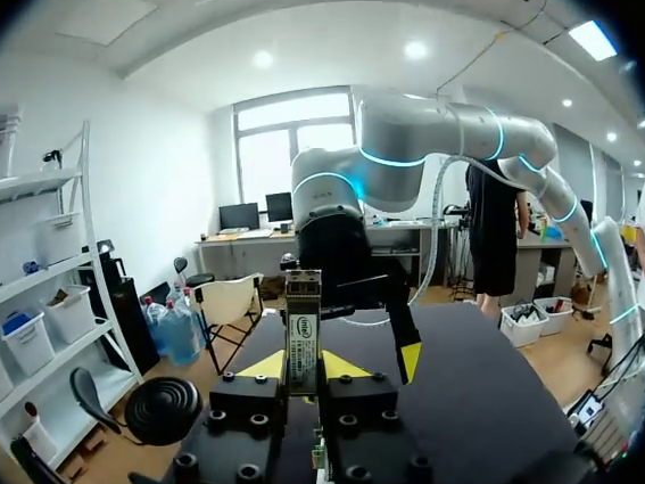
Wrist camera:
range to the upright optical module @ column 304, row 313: 10.9 centimeters
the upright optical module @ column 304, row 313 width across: 1.6 centimeters
